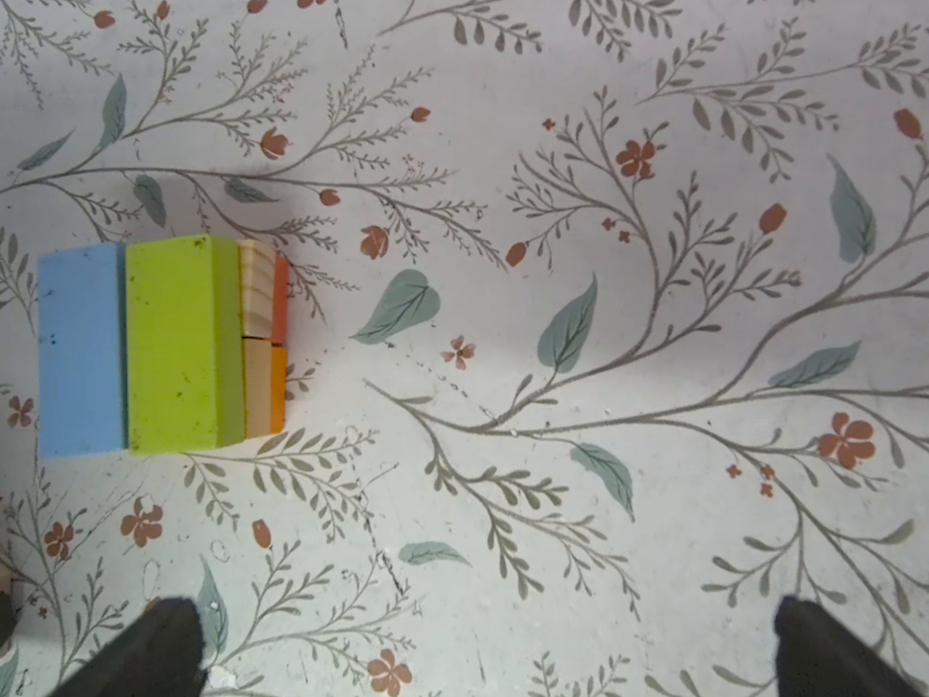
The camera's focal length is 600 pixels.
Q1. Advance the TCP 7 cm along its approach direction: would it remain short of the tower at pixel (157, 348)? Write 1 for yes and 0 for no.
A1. 1

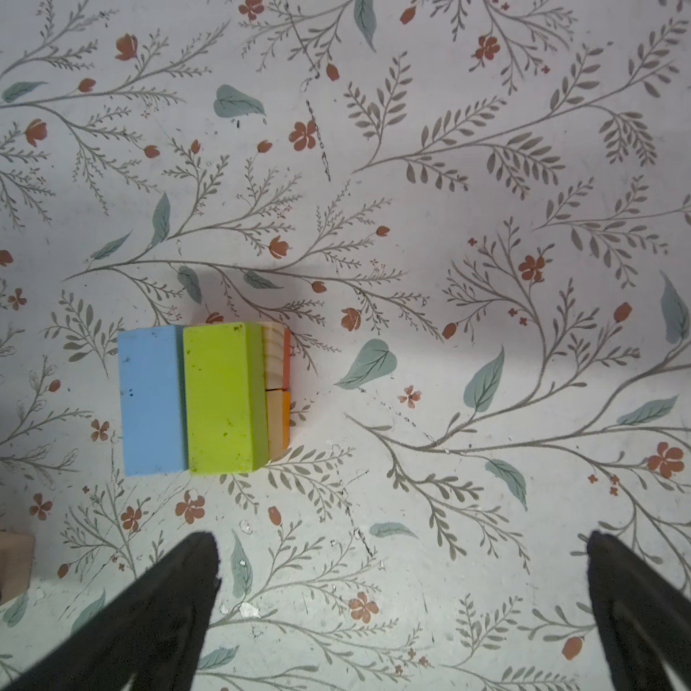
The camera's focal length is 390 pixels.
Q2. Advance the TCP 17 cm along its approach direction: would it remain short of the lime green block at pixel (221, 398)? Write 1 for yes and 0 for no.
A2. 0

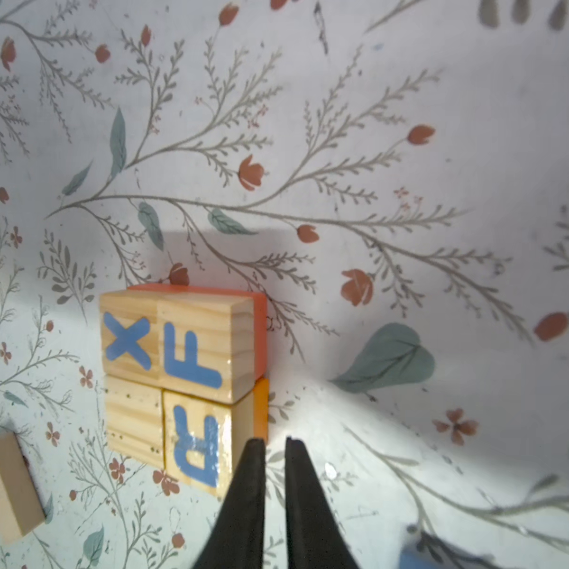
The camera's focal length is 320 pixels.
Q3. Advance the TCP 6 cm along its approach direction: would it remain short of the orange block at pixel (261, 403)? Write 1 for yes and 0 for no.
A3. 0

